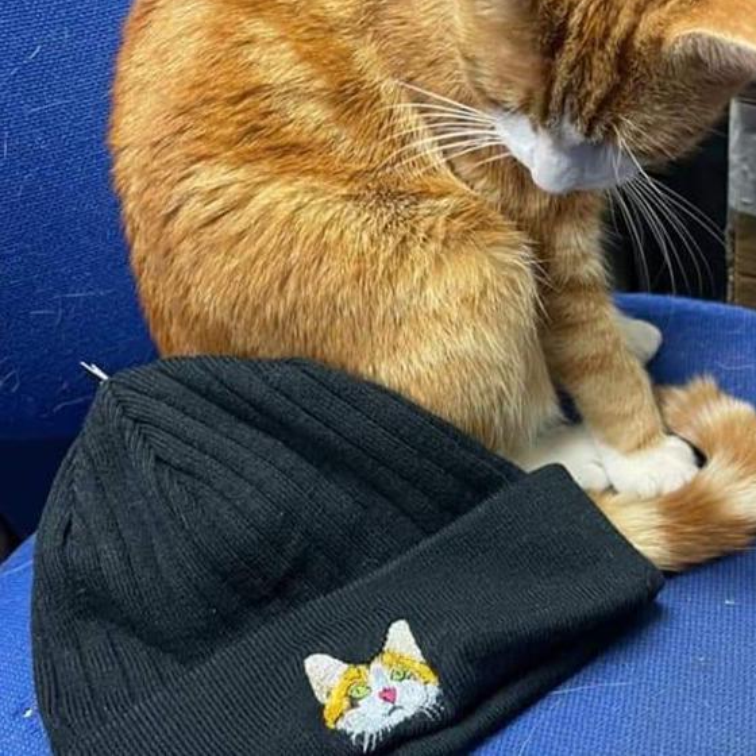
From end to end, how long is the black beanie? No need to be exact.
Somewhere around 8 inches.
